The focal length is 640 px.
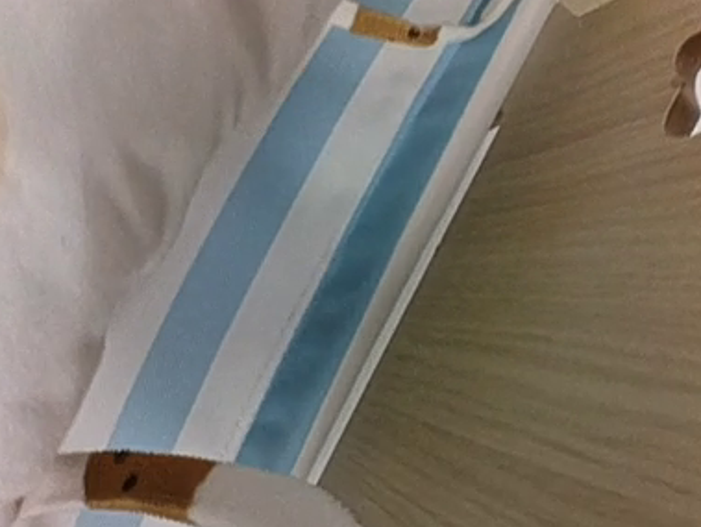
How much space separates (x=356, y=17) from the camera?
0.217 meters

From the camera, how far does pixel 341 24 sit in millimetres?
215

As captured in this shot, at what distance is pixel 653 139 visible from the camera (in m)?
0.168

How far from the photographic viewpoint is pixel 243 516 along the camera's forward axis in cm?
8.7

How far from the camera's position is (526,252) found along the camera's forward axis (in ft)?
0.642

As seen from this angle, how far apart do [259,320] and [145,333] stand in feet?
0.119

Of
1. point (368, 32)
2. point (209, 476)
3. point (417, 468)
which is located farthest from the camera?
point (368, 32)

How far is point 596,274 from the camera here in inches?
6.34

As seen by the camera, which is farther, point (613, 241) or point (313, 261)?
point (313, 261)

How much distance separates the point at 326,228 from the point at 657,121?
0.359 ft

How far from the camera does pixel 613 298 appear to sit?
0.150m

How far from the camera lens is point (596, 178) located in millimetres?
184

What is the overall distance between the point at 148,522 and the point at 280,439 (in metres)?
0.051

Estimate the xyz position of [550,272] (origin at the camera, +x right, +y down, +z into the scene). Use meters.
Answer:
(0.058, 0.002, 0.180)

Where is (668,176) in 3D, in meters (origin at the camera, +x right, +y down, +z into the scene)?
(0.084, -0.024, 0.154)

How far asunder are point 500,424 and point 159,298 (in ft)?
0.351

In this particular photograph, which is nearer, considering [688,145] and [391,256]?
[688,145]

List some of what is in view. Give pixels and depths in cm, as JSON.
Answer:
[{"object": "headboard", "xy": [679, 326], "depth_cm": 12.7}]
